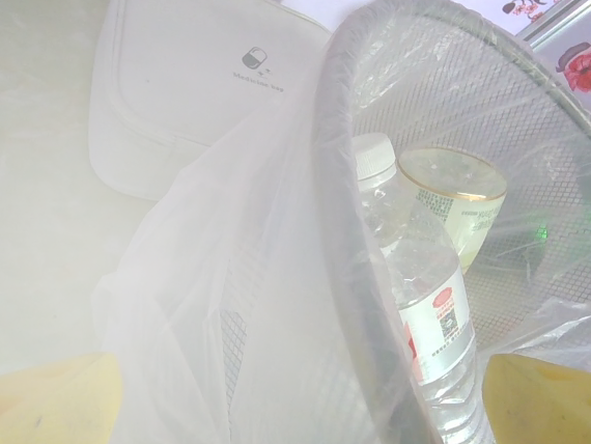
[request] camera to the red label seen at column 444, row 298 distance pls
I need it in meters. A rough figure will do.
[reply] 0.20
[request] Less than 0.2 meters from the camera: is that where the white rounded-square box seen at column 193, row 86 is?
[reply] no
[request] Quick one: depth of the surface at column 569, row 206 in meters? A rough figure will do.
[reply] 0.25
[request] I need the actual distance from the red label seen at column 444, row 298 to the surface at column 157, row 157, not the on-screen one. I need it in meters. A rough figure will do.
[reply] 0.23
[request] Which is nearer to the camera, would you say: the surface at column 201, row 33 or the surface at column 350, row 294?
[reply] surface at column 350, row 294
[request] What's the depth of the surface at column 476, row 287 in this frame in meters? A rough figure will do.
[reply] 0.30
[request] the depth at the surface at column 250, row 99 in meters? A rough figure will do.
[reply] 0.36
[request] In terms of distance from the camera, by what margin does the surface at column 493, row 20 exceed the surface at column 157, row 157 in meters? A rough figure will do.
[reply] 0.35
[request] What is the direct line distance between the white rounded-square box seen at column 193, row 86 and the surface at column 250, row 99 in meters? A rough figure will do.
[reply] 0.05
